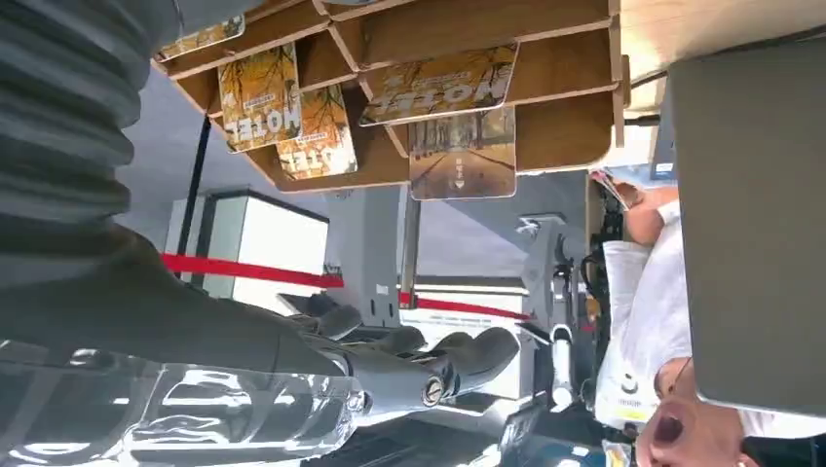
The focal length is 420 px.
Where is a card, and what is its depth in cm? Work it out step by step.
Pixel: (460, 145)
Endpoints: (409, 156), (514, 151)
Span in the image = sqrt((514 - 409)^2 + (156 - 151)^2) = 105 px
Actual span ≈ 5.3 cm
Depth = focal length * actual span / span in the image = 420 * 5.3 / 105 = 21.2 cm
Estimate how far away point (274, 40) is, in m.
0.175
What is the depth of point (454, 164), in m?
0.206
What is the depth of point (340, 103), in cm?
22.2
